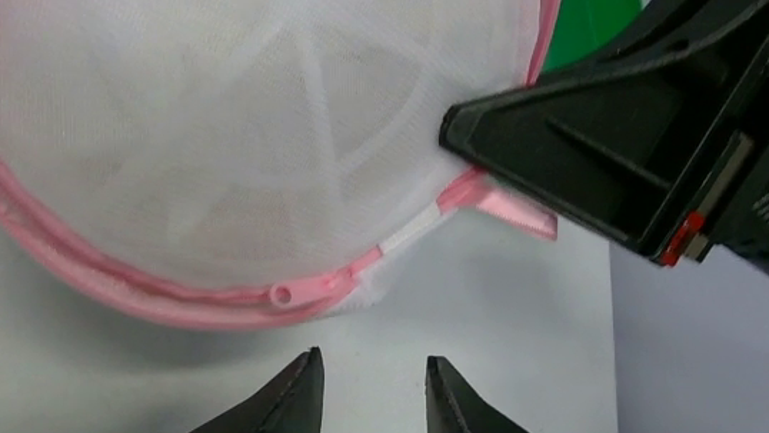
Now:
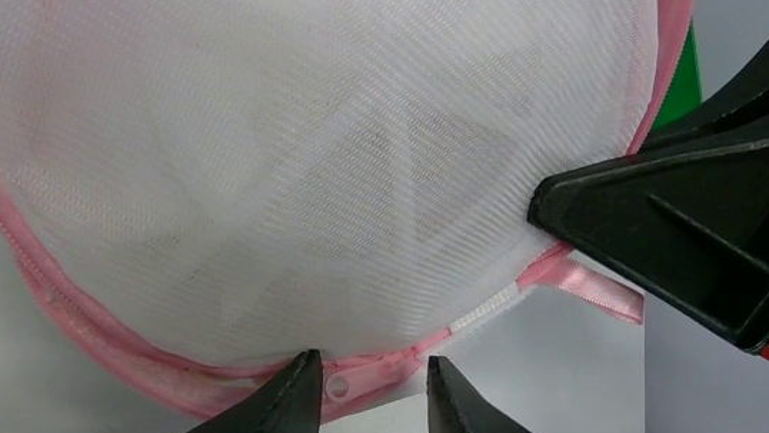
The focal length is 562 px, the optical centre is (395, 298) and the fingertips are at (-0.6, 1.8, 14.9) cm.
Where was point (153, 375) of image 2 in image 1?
[104, 283]
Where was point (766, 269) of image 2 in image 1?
[658, 182]
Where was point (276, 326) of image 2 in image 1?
[220, 244]
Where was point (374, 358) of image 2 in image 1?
[314, 275]
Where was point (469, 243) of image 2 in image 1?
[388, 166]
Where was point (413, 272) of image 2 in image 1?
[339, 194]
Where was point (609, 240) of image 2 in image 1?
[515, 161]
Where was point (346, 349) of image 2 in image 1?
[288, 269]
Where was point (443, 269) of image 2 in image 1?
[367, 191]
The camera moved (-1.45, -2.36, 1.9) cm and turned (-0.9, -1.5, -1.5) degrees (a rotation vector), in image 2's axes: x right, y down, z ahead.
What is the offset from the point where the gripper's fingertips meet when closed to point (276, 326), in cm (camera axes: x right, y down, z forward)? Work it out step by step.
In image 1: (220, 244)
Lens distortion: small
With the camera's turn undone = (220, 244) rotated by (0.9, 1.5, 1.5) degrees = (237, 231)
Parallax in y = 231 − 326 = -95 px
Pixels from centre = 231 − 298 = -67 px
Depth = (focal length × move down − pixels from centre × move ahead) ÷ parallax = (562 × (-2.36) − (-67) × 1.9) ÷ (-95) = (-1326.32 − (-127.3)) ÷ (-95) = -1199.02 ÷ (-95) = 12.6 cm
Right of the camera = (x − centre x) × depth ÷ focal length = (276 − 395) × 12.6 ÷ 562 = -2.7 cm
Down from the camera = (y − centre y) × depth ÷ focal length = (326 − 298) × 12.6 ÷ 562 = 0.6 cm
Offset = (right, down, depth) − fingertips = (-2.7, 0.6, 12.6) − (-0.6, 1.8, 14.9) = (-2.1, -1.2, -2.3) cm
Is that point where the fingertips would close? no
